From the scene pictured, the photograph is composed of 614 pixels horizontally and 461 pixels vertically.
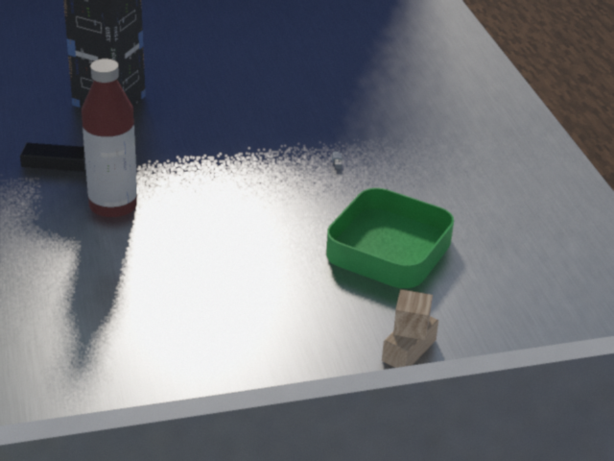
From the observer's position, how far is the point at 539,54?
3.15 meters

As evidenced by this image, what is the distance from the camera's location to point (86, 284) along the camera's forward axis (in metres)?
1.35

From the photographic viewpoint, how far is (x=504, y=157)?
1591 millimetres

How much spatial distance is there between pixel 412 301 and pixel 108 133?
40.0cm

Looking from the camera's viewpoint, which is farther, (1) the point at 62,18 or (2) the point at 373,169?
(1) the point at 62,18

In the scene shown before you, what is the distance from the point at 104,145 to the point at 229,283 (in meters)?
0.21

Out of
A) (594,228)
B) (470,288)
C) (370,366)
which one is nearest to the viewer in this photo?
(370,366)

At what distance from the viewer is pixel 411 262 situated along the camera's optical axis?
1396 millimetres

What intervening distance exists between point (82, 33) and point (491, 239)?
23.06 inches

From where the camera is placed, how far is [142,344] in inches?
50.04

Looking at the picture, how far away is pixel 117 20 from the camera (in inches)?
61.23

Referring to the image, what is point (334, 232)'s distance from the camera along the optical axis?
1415mm

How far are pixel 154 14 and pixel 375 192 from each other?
1.947 ft

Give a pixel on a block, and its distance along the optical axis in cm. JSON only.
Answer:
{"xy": [413, 314], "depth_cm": 123.3}

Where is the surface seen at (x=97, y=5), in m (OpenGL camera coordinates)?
(-0.264, 0.283, -1.542)

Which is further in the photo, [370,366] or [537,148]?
[537,148]

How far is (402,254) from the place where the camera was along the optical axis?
4.618 ft

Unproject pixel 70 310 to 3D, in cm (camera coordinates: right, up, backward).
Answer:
(-25.3, -8.6, -131.0)
